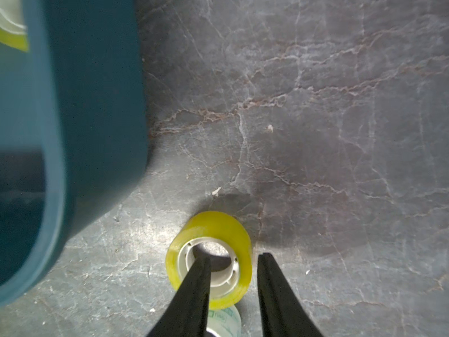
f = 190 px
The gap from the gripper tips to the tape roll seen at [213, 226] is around two centimetres.
